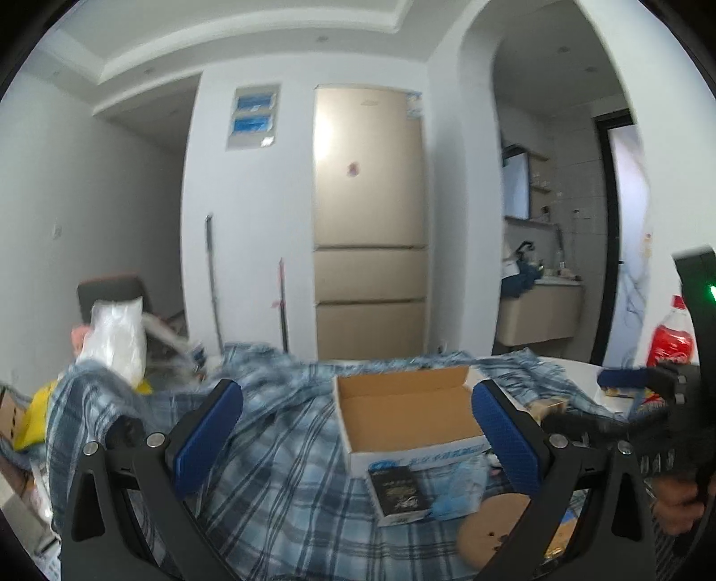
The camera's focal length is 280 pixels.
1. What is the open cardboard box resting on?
The open cardboard box is resting on the plaid cloth.
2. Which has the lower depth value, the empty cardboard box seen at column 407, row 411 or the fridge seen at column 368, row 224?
the empty cardboard box
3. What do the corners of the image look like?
The corners are black and rounded off, as if seen through a wide-angle lens.
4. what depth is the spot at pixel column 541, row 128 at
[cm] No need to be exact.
163 cm
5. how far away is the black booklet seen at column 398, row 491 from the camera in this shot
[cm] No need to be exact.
21 cm
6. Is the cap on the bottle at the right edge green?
No, the cap on that bottle is red.
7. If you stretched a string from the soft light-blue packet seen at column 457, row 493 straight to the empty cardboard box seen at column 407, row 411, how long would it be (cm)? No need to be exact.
19 cm
